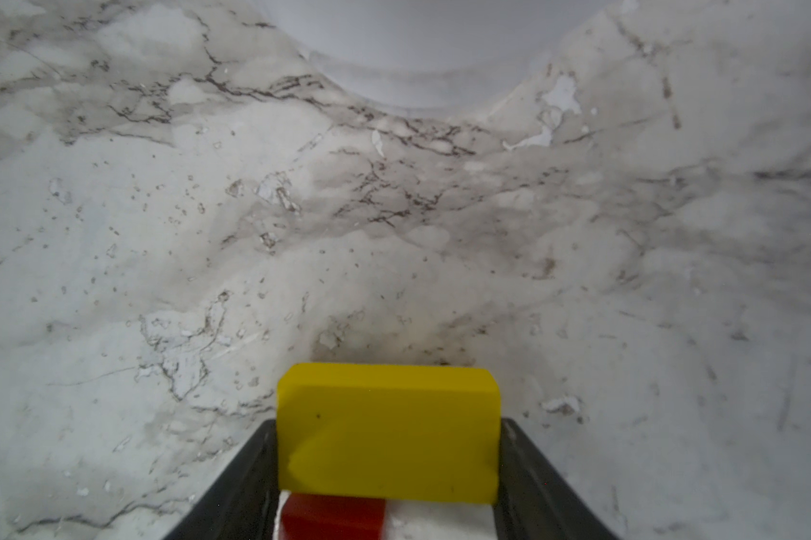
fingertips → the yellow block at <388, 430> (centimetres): 1.2
